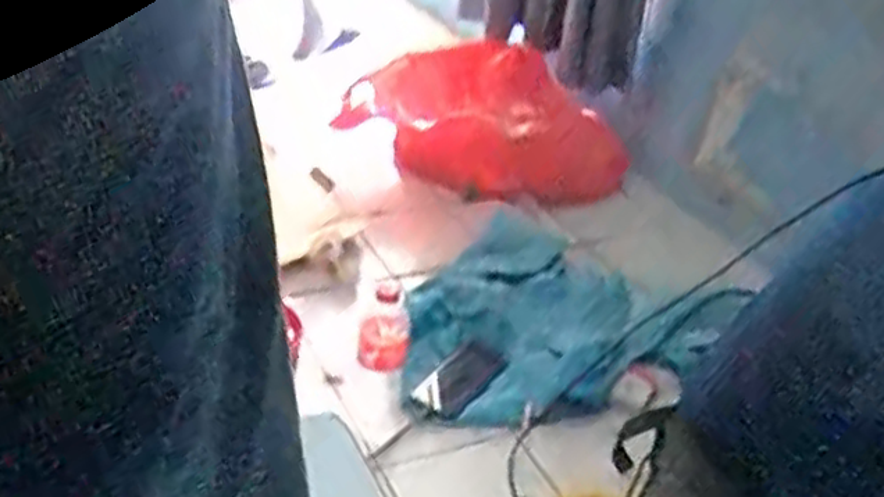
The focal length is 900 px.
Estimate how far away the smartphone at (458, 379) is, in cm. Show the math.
Opposite edges: (422, 415), (491, 348)
Physical size parallel to the image plane ~ 14.3 cm
Size in the image = sqrt((491 - 422)**2 + (415 - 348)**2) = 96 px
Depth = focal length * physical size / size in the image = 900 * 14.3 / 96 = 134.1 cm
